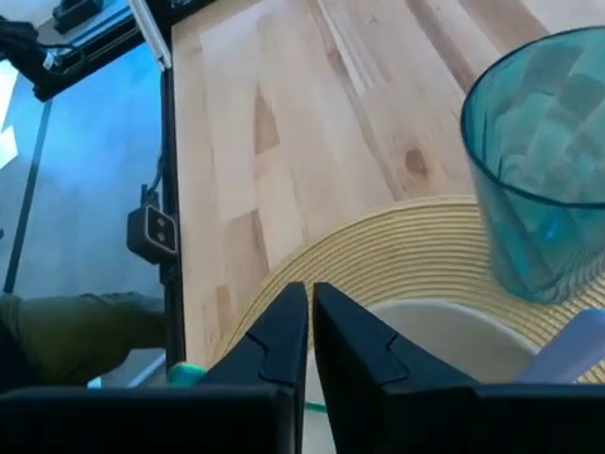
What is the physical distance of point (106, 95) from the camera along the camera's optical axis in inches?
96.51

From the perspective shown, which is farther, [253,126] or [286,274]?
[253,126]

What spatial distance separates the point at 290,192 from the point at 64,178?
7.382 feet

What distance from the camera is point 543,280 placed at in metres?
0.234

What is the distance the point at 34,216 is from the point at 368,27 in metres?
2.296

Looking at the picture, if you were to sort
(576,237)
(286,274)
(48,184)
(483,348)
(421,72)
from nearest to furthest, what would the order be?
1. (576,237)
2. (483,348)
3. (286,274)
4. (421,72)
5. (48,184)

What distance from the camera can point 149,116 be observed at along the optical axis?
216.2 centimetres

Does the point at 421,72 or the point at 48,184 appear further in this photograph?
the point at 48,184

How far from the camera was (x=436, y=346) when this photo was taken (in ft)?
0.760

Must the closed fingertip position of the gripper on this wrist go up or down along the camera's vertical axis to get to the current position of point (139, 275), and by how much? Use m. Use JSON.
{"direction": "down", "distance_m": 0.183}

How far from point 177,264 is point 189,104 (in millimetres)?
240

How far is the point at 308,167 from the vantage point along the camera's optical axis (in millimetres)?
412

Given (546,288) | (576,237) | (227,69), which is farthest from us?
(227,69)

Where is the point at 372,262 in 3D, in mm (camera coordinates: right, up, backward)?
(57, -29, -339)

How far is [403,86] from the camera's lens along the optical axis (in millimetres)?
414

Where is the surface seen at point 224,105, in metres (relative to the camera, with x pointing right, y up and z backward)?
(-0.098, 0.153, -0.510)

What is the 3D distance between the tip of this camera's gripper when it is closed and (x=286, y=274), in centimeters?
25.6

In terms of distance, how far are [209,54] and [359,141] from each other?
0.302 metres

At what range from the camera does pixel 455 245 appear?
0.321m

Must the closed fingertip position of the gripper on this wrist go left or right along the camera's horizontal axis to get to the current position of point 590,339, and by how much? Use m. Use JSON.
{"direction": "right", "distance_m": 0.107}

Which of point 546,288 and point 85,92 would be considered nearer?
point 546,288

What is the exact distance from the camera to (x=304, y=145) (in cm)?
42.8

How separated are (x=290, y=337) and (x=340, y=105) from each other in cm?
39.3

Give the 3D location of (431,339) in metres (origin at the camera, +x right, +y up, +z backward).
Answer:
(0.072, -0.063, -0.232)

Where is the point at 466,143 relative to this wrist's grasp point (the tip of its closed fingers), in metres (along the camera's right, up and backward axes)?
(0.065, 0.054, -0.064)

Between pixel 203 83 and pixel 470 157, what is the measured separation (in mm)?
460

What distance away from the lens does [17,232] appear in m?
2.149
